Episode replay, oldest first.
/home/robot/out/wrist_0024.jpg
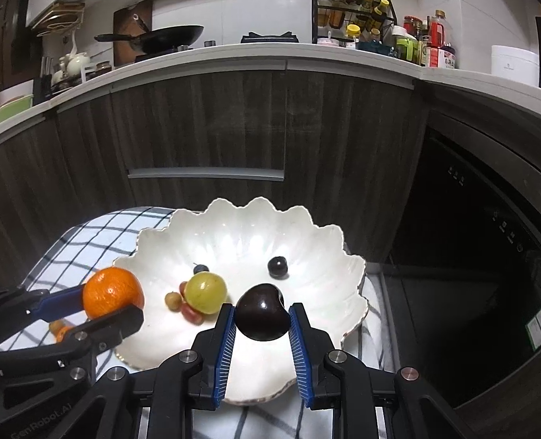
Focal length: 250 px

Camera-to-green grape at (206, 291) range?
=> 24.4cm
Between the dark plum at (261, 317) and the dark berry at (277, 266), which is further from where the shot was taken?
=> The dark berry
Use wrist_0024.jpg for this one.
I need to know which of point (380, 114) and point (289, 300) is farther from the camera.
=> Point (380, 114)
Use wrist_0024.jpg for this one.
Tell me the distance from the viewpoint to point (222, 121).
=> 68.0cm
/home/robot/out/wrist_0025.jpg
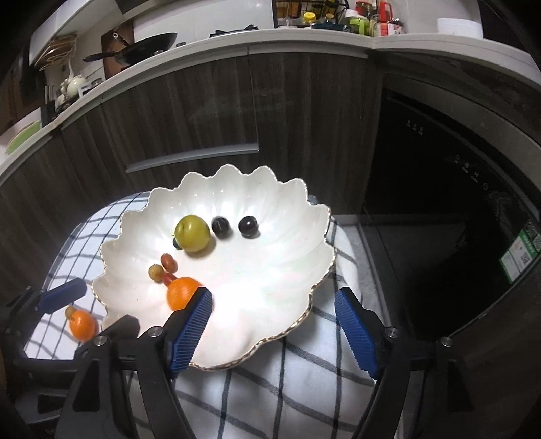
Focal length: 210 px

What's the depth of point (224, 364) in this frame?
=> 11.5cm
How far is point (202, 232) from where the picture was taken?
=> 25.0cm
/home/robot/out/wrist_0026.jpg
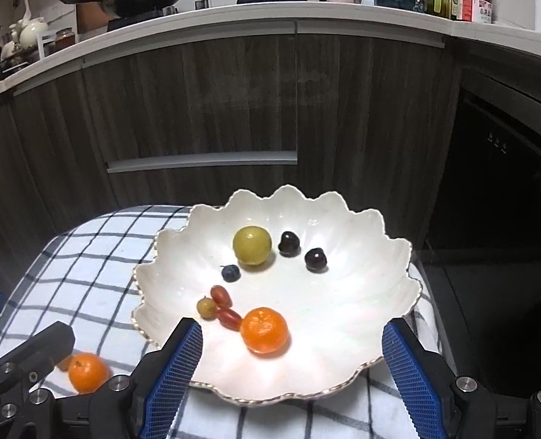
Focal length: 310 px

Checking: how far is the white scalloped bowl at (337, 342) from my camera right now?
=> 27.6cm
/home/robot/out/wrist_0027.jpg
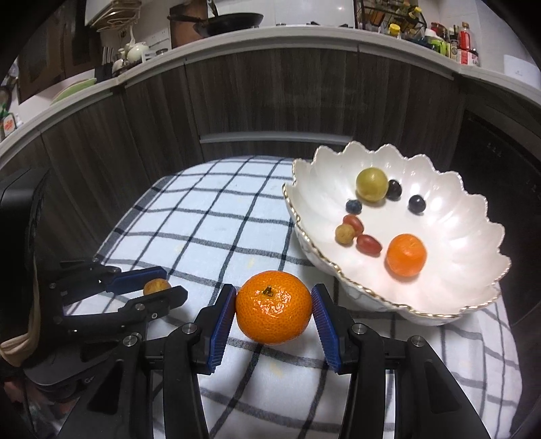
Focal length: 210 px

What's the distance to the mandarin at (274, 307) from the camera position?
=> 9.9cm
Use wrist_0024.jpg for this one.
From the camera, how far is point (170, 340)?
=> 22.9cm
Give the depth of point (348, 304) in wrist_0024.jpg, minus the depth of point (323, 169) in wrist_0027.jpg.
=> -5.0cm
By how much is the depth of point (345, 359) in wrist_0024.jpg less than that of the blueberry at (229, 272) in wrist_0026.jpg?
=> 28.4cm
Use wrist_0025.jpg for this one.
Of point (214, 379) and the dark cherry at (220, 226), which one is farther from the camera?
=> The dark cherry at (220, 226)
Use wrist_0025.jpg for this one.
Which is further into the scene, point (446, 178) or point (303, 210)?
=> Point (446, 178)
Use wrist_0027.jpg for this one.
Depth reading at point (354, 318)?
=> 17.1cm
